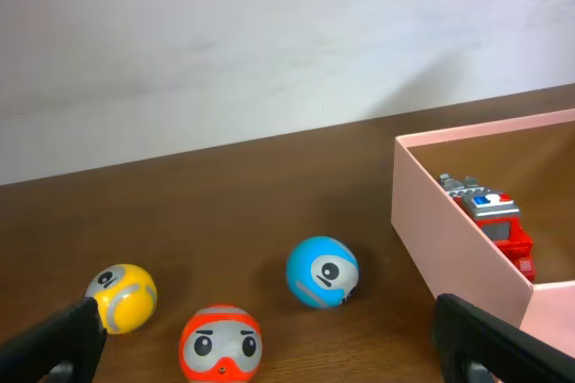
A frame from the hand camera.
which way must the yellow ball at (121, 288) travel sideways to end up centred in the photo? right
Which object has the larger distance to the gripper's fingertips, the blue ball at (323, 269) or the box at (536, 157)? box
In the image, is the box at (536, 157) down or up with respect to the yellow ball at (121, 288)? up
